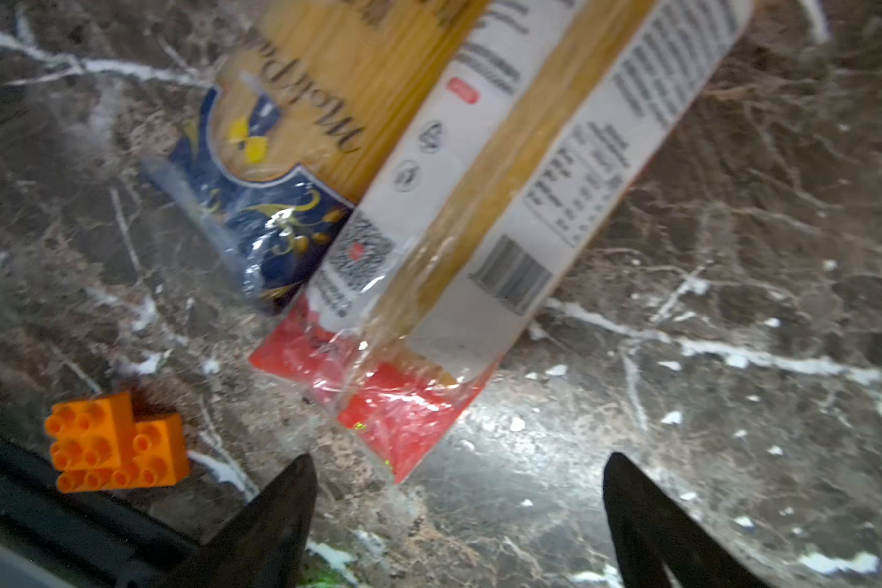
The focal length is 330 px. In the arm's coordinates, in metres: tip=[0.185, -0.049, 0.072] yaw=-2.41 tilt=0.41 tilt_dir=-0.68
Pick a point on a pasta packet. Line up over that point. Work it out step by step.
Pasta packet: pixel (461, 240)
Where the gripper would land: (465, 404)
Gap right in the image ≈ 0.000 m
Gap up in the image ≈ 0.063 m
Image right, in the arm's axes = (cos(yaw), sin(yaw)) = (cos(-2.41), sin(-2.41)) = (-0.744, -0.668)
Image up, in the arm's axes = (-sin(yaw), cos(yaw)) = (0.668, -0.744)
Move = gap right * image right + gap up * image up = 0.000 * (-0.744, -0.668) + 0.063 * (0.668, -0.744) = (0.042, -0.047) m
New position = tip + move = (0.185, -0.049) + (0.042, -0.047) = (0.227, -0.096) m
Length of the move = sqrt(0.042^2 + (-0.047)^2) = 0.063 m
Lined up to begin with (within 0.02 m)? 0.063 >= 0.02, so no
